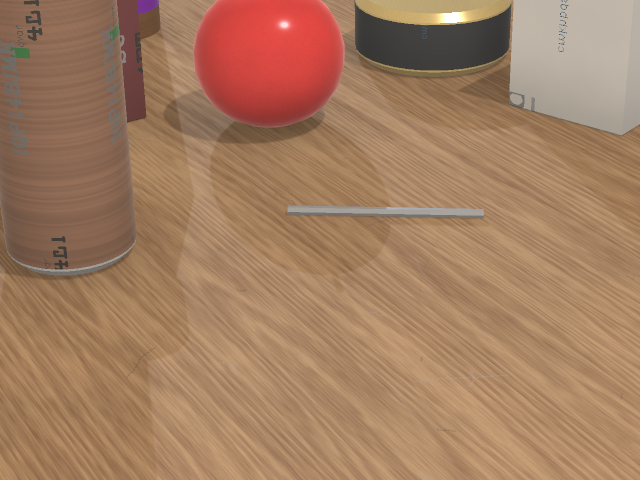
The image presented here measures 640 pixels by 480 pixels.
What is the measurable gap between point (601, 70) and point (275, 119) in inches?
6.15

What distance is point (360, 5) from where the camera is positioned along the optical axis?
76.3 cm

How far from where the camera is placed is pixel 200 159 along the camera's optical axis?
0.664 m

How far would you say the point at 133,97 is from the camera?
70.1 cm

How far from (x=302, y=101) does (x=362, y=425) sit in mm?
236

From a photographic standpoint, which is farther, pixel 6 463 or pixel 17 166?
pixel 17 166

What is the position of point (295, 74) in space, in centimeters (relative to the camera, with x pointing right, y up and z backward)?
(-1.1, 7.7, -65.9)

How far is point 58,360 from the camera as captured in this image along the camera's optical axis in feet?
1.673

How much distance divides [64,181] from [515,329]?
0.589 feet

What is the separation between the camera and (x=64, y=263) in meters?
0.559

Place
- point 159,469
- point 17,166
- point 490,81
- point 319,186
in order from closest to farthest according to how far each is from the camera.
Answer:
point 159,469 → point 17,166 → point 319,186 → point 490,81

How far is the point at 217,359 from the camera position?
50.9 centimetres

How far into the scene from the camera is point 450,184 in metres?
0.635

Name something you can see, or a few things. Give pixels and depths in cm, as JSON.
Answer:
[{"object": "can", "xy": [432, 35], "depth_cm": 74.0}]

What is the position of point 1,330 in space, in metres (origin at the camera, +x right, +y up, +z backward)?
(-0.119, -0.034, -0.529)

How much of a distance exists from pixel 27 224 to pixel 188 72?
0.763 feet

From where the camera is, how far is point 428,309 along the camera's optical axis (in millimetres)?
538

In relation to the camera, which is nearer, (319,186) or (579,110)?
(319,186)
